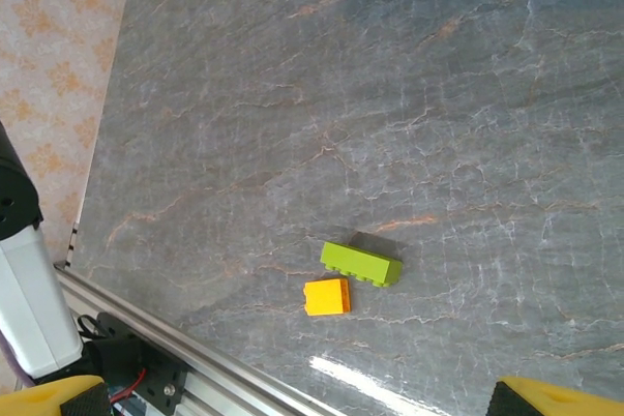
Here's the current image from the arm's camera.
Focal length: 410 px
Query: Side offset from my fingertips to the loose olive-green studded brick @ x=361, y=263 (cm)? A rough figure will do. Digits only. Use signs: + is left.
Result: -5
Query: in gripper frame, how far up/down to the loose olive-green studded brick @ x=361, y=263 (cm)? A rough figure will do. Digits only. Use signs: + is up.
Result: -9
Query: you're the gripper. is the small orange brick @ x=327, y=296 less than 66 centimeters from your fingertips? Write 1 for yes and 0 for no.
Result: 1
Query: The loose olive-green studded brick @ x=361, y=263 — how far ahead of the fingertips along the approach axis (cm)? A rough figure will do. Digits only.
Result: 23
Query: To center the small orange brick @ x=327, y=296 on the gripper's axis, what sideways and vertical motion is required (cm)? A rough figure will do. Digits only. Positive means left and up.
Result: -3, -14
